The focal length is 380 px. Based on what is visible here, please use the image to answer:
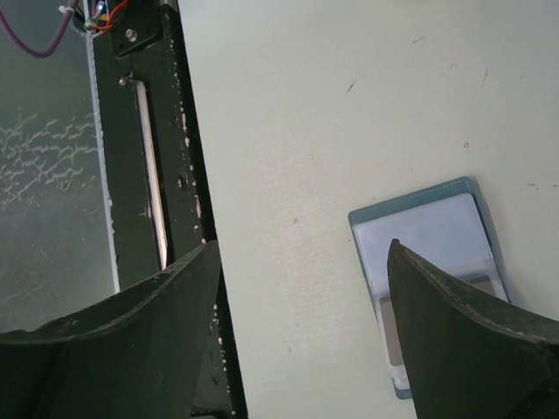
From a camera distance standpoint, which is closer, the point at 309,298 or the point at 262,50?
the point at 309,298

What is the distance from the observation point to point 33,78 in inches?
21.30

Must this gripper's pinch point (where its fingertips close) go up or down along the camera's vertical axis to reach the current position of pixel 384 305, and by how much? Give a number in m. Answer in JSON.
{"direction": "down", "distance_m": 0.060}

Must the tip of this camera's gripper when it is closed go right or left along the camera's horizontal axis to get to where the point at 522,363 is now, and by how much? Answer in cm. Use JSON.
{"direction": "right", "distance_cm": 2.8}

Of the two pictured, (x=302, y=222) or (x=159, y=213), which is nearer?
(x=302, y=222)

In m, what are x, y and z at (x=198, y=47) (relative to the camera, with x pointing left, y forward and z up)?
(0.090, 0.428, 0.182)

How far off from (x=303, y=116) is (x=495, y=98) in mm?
167

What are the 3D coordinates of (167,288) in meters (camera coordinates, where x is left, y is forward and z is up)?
(0.028, 0.098, -0.020)

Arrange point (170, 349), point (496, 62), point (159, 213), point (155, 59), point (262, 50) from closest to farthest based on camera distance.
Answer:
point (170, 349) < point (496, 62) < point (262, 50) < point (159, 213) < point (155, 59)

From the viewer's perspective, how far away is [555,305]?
10.18 inches

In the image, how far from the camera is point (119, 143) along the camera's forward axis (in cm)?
45.5

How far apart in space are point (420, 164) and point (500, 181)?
0.063 metres

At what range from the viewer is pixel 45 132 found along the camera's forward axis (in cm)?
51.6

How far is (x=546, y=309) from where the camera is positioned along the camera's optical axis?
10.27 inches

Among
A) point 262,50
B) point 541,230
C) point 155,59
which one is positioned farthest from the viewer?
point 155,59

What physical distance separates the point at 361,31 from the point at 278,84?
93mm

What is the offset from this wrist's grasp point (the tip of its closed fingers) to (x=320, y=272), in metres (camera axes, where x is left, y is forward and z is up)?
(-0.029, 0.190, -0.040)

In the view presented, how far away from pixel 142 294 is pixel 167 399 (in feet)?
0.087

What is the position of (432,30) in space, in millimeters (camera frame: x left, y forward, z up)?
(-134, 318, 157)

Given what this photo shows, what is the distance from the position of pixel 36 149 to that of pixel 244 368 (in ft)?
1.322

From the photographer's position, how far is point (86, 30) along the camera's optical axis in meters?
0.504

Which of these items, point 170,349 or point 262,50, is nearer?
point 170,349

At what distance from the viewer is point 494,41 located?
29.6 cm

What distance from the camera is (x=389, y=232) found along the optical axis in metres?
0.300

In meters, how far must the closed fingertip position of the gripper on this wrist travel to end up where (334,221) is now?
0.194

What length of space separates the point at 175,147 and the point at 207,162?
4.7 cm

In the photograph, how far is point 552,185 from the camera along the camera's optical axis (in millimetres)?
268
